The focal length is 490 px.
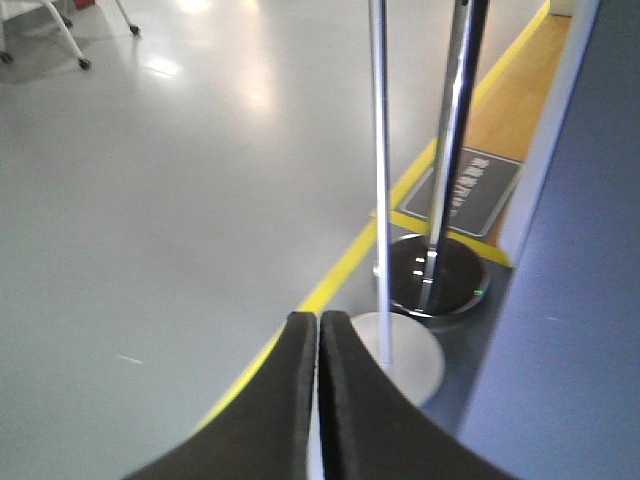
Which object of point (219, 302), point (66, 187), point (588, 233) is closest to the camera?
point (588, 233)

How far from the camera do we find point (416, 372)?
1.082 meters

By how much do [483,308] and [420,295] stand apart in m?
0.172

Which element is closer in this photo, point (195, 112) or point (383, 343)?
point (383, 343)

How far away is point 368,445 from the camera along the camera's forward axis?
6.5 centimetres

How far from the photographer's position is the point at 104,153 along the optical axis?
6.689 ft

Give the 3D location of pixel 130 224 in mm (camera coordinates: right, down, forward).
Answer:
(-654, 3, 1667)

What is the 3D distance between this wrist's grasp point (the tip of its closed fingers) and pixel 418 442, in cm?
5.5

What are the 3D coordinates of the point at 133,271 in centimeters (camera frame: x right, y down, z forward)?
(-57.6, 14.5, 149.2)

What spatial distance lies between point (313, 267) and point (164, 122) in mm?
1167

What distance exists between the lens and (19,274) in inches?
60.69

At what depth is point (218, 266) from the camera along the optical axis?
146.9 centimetres

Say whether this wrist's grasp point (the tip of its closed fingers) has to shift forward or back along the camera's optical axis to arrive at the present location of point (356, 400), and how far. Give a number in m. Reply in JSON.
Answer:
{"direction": "back", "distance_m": 0.042}

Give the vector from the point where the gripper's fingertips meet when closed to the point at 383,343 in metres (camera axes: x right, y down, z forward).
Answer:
(0.124, 0.221, 0.912)

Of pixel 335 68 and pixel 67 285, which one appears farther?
pixel 335 68

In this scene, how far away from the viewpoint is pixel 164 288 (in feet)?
4.674

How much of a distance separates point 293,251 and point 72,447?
0.731 m

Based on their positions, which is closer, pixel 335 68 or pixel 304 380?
pixel 304 380

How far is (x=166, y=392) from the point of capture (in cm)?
117.0

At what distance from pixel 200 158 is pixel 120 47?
1.454 meters

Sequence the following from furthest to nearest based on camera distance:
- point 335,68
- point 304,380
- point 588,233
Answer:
point 335,68 → point 588,233 → point 304,380

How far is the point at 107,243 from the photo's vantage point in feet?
5.266

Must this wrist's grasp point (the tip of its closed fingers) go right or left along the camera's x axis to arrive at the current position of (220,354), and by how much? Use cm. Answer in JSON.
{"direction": "left", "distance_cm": 25.9}

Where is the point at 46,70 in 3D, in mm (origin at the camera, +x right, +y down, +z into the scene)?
(-1564, -864, 2786)

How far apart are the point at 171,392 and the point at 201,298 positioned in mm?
284

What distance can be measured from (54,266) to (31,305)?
0.157m

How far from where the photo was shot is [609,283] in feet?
1.750
